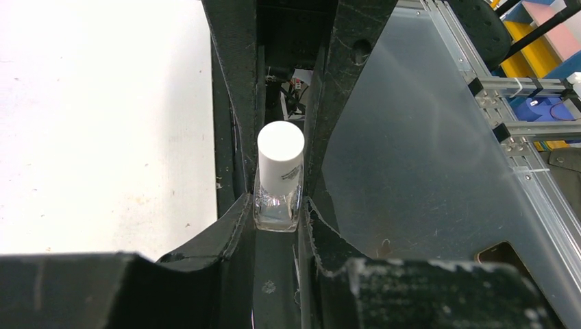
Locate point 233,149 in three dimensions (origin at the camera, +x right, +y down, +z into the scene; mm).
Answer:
(-84, -29, 455)

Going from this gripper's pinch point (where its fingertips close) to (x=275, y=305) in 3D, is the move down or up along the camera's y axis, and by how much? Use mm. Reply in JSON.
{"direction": "down", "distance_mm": 151}

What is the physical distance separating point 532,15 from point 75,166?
2.329 metres

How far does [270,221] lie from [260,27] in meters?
0.078

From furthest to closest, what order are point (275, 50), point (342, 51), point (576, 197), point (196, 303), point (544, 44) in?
point (544, 44) → point (576, 197) → point (275, 50) → point (342, 51) → point (196, 303)

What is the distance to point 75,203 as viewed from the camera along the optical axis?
370mm

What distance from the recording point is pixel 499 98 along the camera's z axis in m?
0.634

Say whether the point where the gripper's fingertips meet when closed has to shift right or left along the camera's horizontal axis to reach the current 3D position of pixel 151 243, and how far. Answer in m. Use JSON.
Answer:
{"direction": "left", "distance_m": 0.166}

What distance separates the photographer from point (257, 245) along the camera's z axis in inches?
15.45

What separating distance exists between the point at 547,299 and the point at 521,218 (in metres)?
0.129

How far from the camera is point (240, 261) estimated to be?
98 mm

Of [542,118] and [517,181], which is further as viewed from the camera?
[542,118]

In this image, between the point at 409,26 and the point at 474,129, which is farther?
the point at 409,26

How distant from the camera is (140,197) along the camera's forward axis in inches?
15.35

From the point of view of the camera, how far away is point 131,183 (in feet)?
1.300

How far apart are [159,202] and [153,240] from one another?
0.165 ft

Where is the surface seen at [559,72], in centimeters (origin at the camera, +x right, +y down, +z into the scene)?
(143.7, -50.9, 155.6)

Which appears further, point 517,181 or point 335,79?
point 517,181

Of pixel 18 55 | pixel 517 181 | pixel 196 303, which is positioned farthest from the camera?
pixel 517 181

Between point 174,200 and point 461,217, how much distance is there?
445mm

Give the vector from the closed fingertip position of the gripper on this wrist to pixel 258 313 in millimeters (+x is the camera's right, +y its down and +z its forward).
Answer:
(-31, 158, 205)

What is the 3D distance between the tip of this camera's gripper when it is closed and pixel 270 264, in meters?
0.259

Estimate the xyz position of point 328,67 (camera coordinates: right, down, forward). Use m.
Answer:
(0.016, -0.040, 0.117)

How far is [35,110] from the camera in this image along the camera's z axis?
0.416 m

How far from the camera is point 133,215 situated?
1.240ft

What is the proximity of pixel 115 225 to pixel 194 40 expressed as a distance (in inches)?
14.06

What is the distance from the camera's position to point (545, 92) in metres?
0.659
